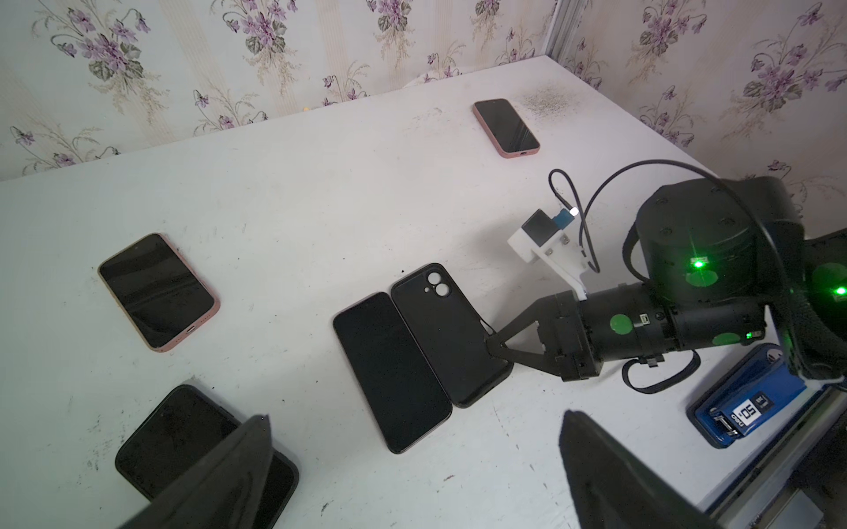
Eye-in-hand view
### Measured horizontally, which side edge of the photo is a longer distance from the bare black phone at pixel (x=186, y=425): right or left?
right

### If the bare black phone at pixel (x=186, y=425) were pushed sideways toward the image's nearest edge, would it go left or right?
left

